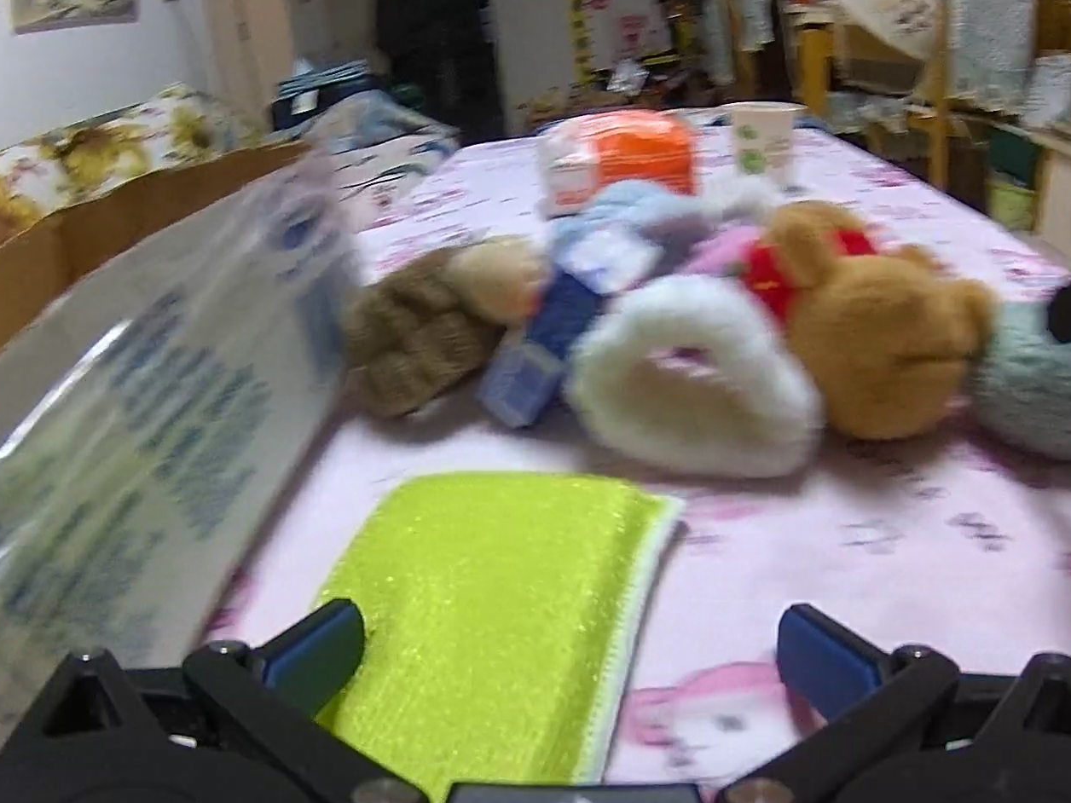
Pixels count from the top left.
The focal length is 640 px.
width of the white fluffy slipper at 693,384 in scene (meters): 0.073
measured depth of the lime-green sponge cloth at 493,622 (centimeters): 13.8
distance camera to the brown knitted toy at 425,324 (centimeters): 21.9
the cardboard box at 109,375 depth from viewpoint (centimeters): 12.1
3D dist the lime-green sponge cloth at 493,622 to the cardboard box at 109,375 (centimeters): 10.9
